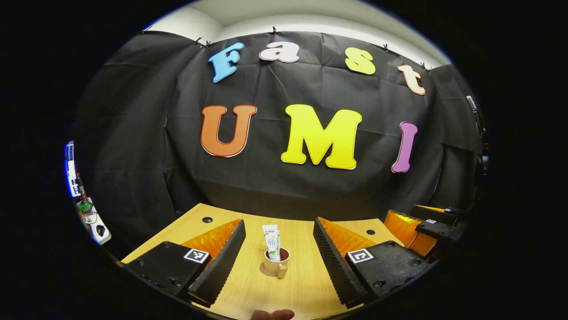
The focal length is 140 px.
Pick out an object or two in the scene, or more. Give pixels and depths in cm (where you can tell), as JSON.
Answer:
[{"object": "white toothpaste tube", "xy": [271, 240], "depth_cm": 35.7}, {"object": "wooden desktop", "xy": [301, 285]}, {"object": "round flat coaster", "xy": [264, 271]}]

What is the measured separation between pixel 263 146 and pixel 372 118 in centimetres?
55.5

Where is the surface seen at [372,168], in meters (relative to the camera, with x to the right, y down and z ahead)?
(0.436, 0.029, 0.598)

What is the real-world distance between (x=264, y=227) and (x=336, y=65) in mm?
908

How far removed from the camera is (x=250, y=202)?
0.695 m

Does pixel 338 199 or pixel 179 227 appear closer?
pixel 179 227

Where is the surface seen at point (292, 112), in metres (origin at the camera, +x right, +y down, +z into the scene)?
(0.042, -0.268, 0.617)

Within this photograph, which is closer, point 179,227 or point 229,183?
point 179,227

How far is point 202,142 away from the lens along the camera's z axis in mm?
644

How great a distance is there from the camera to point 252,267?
350mm

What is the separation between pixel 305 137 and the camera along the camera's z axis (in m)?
0.628

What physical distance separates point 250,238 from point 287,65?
0.971 m

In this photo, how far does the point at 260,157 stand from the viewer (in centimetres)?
65.5

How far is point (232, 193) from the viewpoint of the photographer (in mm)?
684

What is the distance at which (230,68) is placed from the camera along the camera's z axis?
1.907ft

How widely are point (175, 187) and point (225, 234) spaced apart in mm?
831

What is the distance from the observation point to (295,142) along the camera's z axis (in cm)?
63.6
